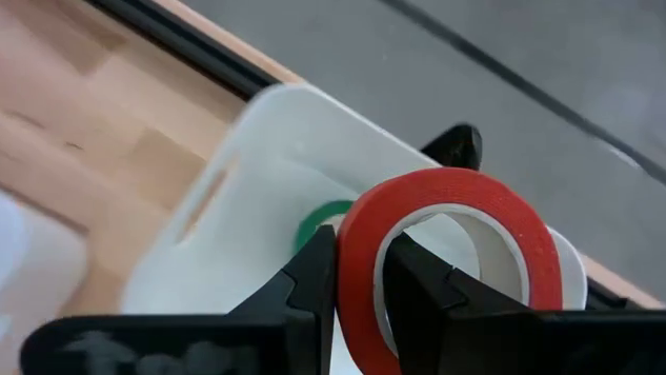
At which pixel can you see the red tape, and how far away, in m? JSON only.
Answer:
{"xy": [458, 198], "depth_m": 0.094}

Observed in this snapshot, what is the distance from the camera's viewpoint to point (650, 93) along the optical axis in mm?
1634

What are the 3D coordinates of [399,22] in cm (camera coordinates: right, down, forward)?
(27.9, -69.0, 143.0)

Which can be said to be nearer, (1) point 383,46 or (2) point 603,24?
(1) point 383,46

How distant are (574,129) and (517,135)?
0.307 metres

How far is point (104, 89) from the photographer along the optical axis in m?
0.233

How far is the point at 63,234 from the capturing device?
201 mm

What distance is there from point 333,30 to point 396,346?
141.5 centimetres

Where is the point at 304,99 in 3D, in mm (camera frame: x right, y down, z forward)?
(-15, -47, 185)

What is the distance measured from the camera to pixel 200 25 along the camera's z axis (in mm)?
247

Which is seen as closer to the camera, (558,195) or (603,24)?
(558,195)

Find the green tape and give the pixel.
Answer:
(315, 225)

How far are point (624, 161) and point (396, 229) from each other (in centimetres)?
188.6

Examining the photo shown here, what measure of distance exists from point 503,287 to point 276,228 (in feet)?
0.511

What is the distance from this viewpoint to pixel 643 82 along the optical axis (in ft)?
5.389

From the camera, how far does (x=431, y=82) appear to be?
1380 mm

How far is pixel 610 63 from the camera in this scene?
64.06 inches

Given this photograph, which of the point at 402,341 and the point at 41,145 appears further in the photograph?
the point at 41,145

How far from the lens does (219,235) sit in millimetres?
221
